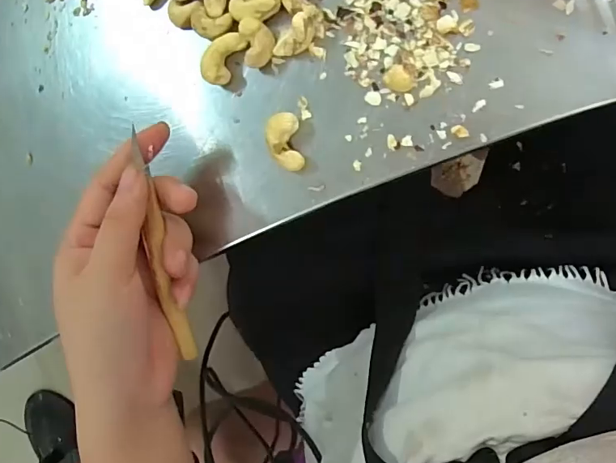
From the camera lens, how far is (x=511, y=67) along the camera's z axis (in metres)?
0.206

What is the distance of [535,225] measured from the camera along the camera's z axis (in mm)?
337

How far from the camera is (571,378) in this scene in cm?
22.4

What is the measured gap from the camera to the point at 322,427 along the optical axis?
0.340 m

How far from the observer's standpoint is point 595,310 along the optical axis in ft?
0.871

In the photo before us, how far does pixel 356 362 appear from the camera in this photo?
13.21 inches

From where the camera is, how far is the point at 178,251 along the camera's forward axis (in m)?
0.230

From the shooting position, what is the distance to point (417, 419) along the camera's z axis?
0.254 meters

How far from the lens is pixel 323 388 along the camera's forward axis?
34.6 cm
